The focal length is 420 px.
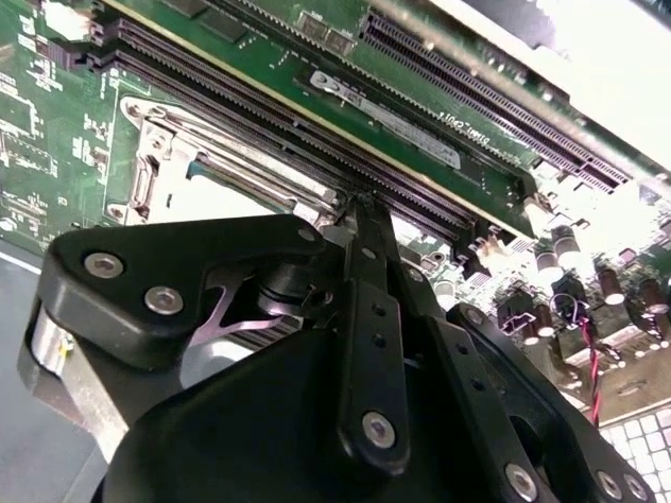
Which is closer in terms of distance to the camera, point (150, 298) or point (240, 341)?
point (150, 298)

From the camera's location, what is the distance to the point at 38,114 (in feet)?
0.52

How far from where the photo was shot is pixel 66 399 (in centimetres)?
8.0

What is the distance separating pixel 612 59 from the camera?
50mm

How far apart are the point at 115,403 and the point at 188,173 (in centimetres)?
10.8

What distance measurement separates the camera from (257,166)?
0.505 ft

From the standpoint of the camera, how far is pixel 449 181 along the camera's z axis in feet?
0.37

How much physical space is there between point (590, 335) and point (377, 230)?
0.09 m

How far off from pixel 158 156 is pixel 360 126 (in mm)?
87

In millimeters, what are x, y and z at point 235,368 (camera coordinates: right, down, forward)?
(-17, 20, 71)

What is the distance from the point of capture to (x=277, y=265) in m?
0.10

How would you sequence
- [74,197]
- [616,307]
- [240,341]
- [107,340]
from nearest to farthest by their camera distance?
[107,340]
[616,307]
[74,197]
[240,341]

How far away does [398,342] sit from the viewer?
85 mm

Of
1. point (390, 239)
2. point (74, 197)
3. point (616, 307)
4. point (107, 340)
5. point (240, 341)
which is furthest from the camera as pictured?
point (240, 341)

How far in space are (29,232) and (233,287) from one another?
0.17 meters

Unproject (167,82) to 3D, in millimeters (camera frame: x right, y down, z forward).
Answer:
(-55, -55, 135)

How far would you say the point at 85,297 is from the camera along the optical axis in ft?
0.22

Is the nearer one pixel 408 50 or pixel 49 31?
pixel 408 50

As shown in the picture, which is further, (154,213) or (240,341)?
(240,341)

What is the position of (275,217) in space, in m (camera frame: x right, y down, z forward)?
(-0.016, -0.009, 0.112)

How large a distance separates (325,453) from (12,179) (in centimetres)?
20.1

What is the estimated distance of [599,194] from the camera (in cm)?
13.8

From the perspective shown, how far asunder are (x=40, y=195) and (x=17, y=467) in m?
0.12
